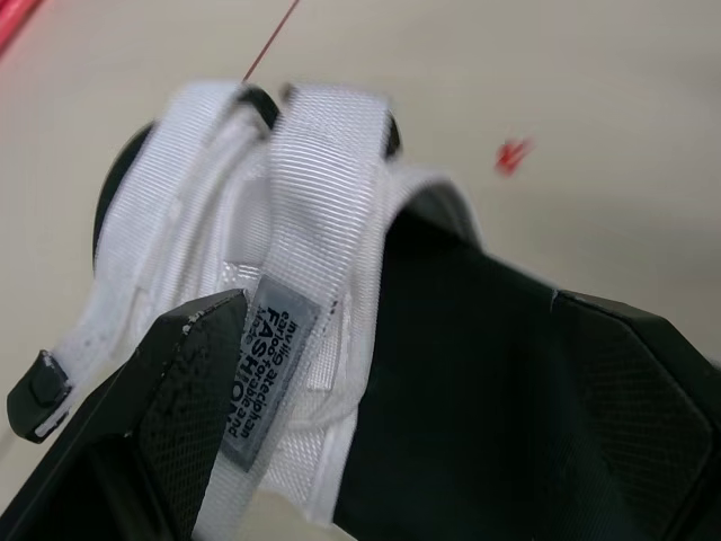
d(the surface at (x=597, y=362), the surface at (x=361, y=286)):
49 mm
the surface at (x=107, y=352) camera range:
125 mm
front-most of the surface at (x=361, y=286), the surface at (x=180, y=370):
the surface at (x=180, y=370)
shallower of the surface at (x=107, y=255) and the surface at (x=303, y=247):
the surface at (x=303, y=247)
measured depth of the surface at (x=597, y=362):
81 mm
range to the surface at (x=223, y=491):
98 mm
